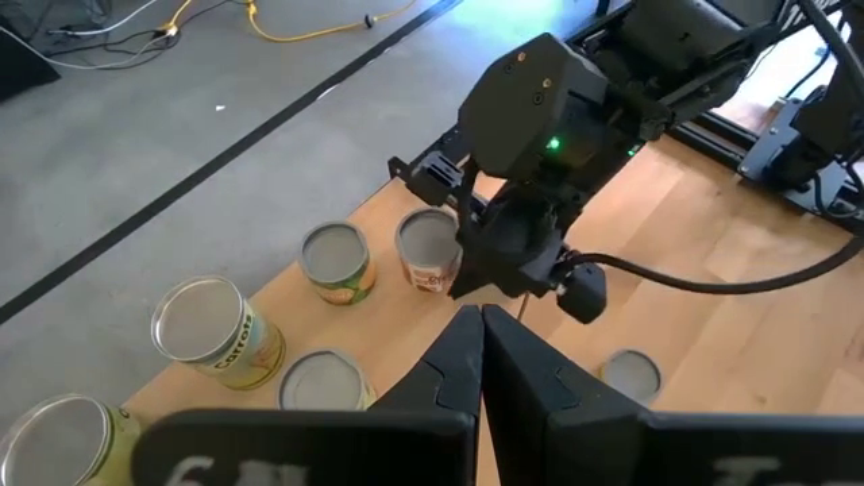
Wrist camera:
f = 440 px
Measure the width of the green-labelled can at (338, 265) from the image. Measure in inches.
Something like 2.3 inches.

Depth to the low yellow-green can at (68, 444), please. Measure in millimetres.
About 292 millimetres from the camera.

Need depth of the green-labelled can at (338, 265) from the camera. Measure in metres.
Roughly 0.402 metres from the viewpoint.

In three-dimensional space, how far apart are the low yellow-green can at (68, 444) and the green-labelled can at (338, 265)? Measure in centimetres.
About 22.6 centimetres, straight-line.

